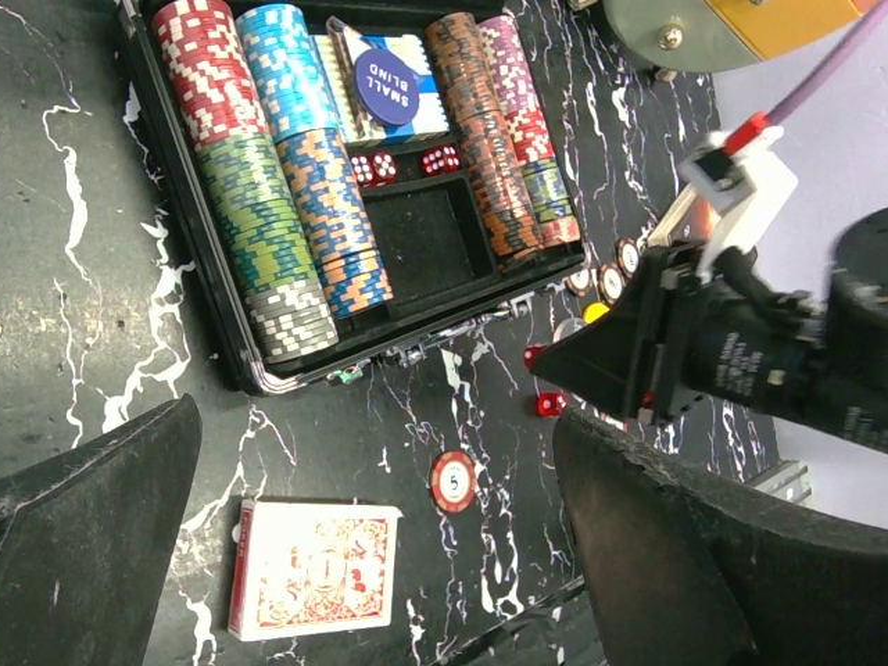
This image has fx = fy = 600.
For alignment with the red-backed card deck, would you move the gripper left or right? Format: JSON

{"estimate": "left"}

